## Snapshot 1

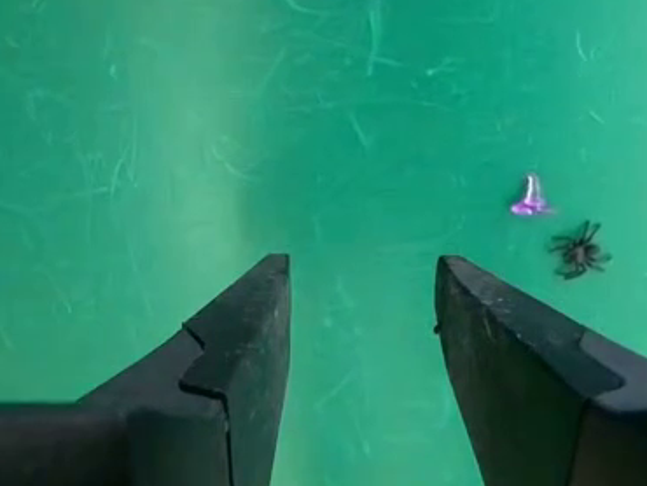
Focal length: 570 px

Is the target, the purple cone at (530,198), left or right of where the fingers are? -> Right.
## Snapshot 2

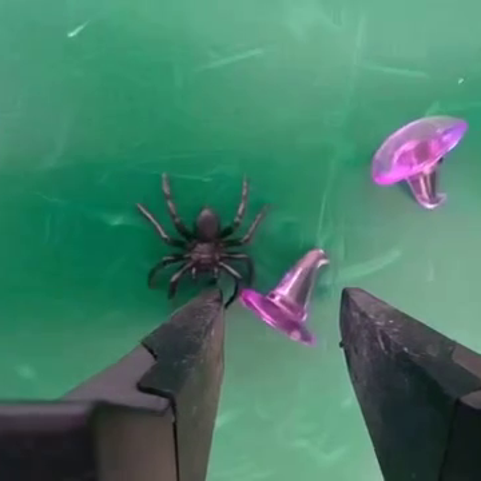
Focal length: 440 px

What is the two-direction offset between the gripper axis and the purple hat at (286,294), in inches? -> 0.1 inches to the left, 0.2 inches up.
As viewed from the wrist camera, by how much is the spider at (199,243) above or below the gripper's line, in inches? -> 0.7 inches up.
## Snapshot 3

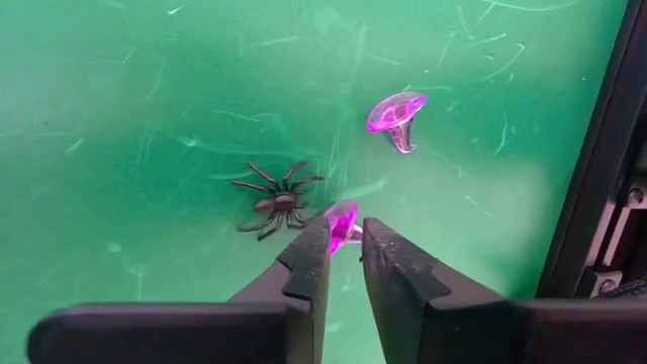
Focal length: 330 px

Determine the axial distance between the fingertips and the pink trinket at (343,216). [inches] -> 0.8 inches.
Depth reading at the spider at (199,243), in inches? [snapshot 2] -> 4.1 inches.
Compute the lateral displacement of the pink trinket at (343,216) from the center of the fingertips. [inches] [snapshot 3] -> 0.1 inches to the left.
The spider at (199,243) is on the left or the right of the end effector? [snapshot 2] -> Left.
